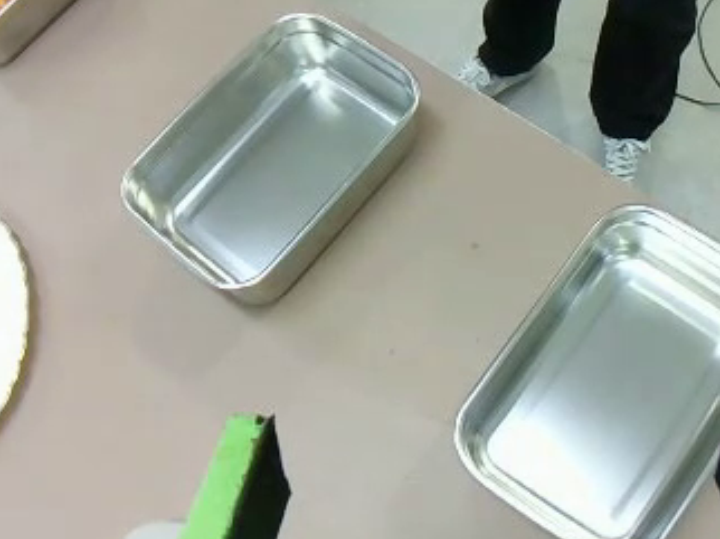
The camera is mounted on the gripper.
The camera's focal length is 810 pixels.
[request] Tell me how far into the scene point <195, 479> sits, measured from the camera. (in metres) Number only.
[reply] 0.487
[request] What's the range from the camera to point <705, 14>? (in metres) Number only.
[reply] 1.602
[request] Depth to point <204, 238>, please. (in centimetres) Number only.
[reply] 54.7
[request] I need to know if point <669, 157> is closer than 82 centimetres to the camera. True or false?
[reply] false
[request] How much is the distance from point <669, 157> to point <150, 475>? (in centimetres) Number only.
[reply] 129.0
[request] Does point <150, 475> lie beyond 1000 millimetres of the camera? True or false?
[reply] false
